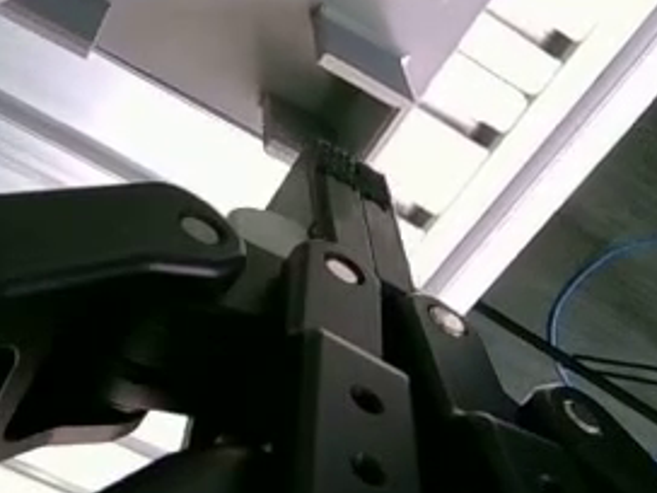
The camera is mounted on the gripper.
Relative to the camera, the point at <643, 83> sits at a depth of 13.6 inches.
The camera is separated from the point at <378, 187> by 6.5 inches.
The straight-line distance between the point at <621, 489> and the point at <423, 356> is 1.1 inches.
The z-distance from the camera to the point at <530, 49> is 13.3 inches.
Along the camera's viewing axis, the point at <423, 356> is 4.8 inches out.
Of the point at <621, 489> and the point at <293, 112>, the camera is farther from the point at <293, 112>.
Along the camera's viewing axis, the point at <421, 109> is 13.7 inches out.
